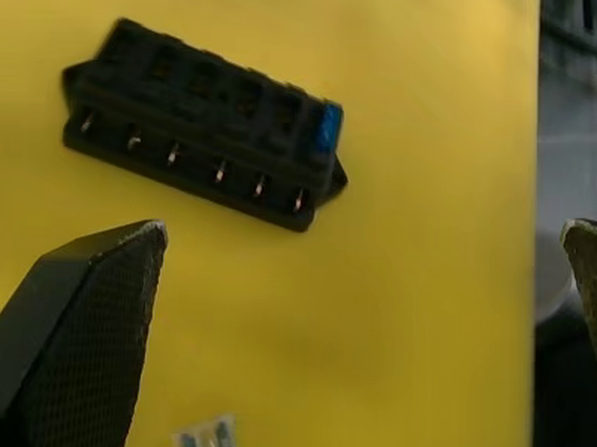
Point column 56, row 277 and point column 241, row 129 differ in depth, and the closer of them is point column 56, row 277.
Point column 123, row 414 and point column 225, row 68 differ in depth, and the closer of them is point column 123, row 414.
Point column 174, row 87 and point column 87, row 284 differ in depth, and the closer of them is point column 87, row 284.
